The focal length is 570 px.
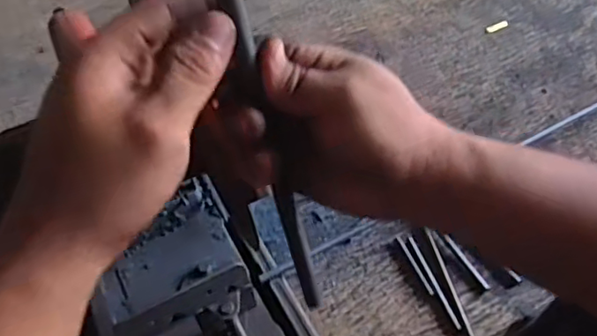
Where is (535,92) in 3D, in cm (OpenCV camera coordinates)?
(49.4, -15.7, 112.3)

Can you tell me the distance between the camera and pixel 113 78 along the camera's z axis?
23.9cm

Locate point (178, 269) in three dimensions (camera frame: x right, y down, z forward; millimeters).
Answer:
(-176, 149, 919)

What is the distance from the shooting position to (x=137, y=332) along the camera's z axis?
81.4 cm

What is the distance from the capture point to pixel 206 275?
2.820 feet

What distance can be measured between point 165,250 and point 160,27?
0.69 meters

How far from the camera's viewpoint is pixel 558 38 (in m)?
1.23

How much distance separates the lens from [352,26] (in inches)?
52.18

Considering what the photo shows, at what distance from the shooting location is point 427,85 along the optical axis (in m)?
1.17

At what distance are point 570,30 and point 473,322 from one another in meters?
0.75

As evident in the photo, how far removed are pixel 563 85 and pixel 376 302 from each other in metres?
0.62

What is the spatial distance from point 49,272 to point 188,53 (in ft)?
0.33

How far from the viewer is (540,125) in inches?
42.20

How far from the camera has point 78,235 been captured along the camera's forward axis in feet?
0.76

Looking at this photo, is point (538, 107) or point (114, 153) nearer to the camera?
point (114, 153)

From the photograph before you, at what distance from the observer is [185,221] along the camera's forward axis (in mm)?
931

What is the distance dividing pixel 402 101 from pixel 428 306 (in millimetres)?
660

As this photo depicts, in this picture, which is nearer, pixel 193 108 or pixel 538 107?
pixel 193 108

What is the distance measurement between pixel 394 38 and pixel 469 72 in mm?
207

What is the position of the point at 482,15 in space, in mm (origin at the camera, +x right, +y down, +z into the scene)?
(451, -371, 1311)
